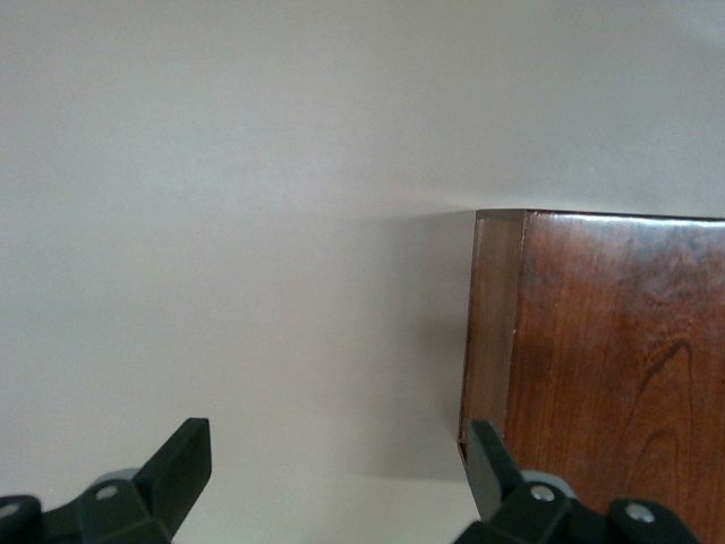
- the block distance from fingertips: 33.2 centimetres
